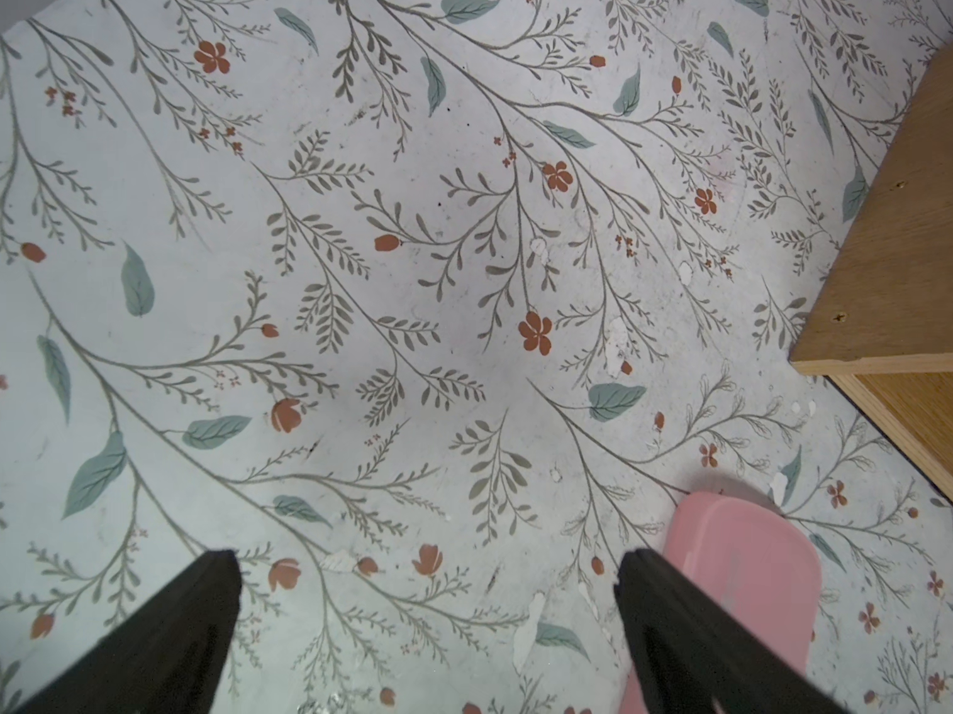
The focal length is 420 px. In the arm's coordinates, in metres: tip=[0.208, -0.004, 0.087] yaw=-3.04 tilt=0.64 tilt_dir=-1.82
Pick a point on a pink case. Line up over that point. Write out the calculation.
Pink case: pixel (735, 547)
Going straight down, the gripper lands at: (393, 490)
Error right in the picture ≈ 0.165 m
Error up in the picture ≈ -0.034 m
Picture right, in the arm's axes = (cos(yaw), sin(yaw)) = (cos(-3.04), sin(-3.04)) = (-0.995, -0.101)
Picture up, in the arm's axes = (-sin(yaw), cos(yaw)) = (0.101, -0.995)
Move = error right · picture right + error up · picture up = 0.165 · (-0.995, -0.101) + (-0.034) · (0.101, -0.995) = (-0.168, 0.017) m
Goal = tip + move = (0.208, -0.004) + (-0.168, 0.017) = (0.040, 0.013) m
Length of the move = √((-0.168)² + 0.017²) = 0.169 m
Already lined up (within 0.02 m)? 0.169 ≥ 0.02, so no
